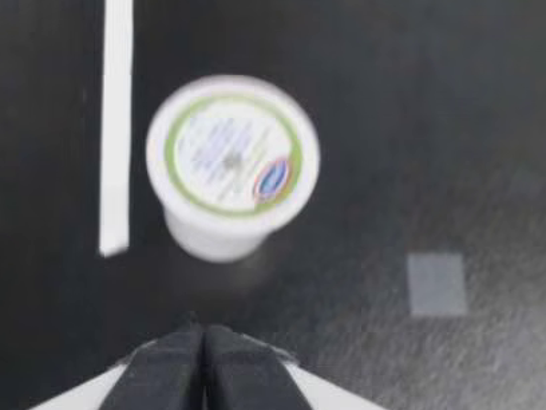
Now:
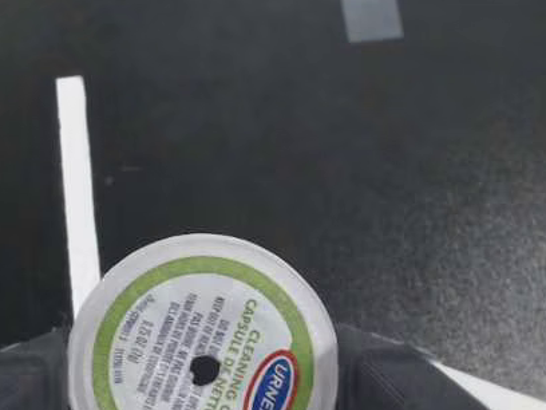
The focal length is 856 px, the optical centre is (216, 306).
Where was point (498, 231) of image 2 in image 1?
[489, 62]
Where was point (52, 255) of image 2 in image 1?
[92, 24]
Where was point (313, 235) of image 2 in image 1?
[328, 41]
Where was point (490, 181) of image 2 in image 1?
[487, 20]
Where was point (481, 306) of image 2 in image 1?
[467, 120]
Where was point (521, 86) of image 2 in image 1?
out of view
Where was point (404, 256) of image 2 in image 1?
[405, 70]
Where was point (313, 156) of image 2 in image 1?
out of view
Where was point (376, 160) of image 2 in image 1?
out of view
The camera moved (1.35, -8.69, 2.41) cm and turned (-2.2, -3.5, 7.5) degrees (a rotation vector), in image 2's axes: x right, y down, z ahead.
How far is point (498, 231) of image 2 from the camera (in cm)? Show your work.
In image 1: (489, 62)
Lens distortion: small
With the camera's turn undone = (489, 62) rotated by (2.2, 3.5, -7.5) degrees = (514, -18)
Parallax in y = -18 − 231 = -249 px
Pixels from centre = -18 − 306 = -324 px
Depth = (focal length × move down − pixels from centre × move ahead) / parallax = (856 × (-8.69) − (-324) × 2.41) / (-249) = (-7438.64 − (-780.84)) / (-249) = -6657.8 / (-249) = 26.7 cm
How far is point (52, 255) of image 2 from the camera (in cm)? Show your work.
In image 1: (92, 24)
Lens distortion: small
With the camera's turn undone = (92, 24) rotated by (2.2, 3.5, -7.5) degrees = (106, 5)
Parallax in y = 5 − 255 = -250 px
Pixels from centre = 5 − 306 = -301 px
Depth = (focal length × move down − pixels from centre × move ahead) / parallax = (856 × (-8.69) − (-301) × 2.41) / (-250) = (-7438.64 − (-725.41)) / (-250) = -6713.23 / (-250) = 26.9 cm
